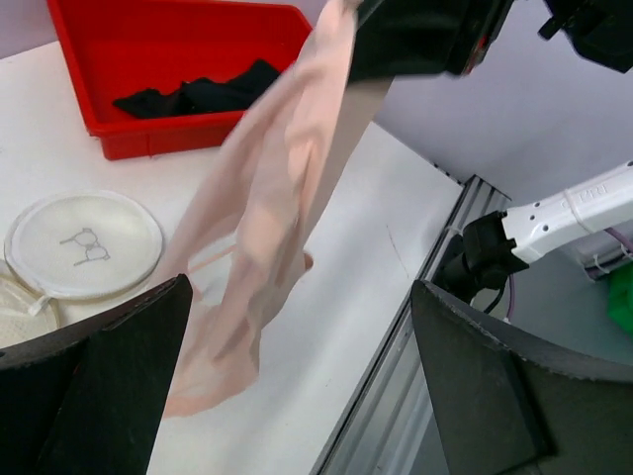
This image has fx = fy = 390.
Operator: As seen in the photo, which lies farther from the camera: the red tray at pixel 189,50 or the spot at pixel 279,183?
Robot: the red tray at pixel 189,50
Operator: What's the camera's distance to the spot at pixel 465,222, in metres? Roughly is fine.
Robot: 0.72 metres
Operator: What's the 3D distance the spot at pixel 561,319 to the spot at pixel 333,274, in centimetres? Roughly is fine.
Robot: 43 centimetres
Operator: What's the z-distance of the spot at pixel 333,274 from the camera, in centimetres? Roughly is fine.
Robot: 57 centimetres
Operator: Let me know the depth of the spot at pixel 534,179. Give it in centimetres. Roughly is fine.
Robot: 75 centimetres
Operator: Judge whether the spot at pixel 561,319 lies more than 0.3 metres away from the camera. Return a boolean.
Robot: true
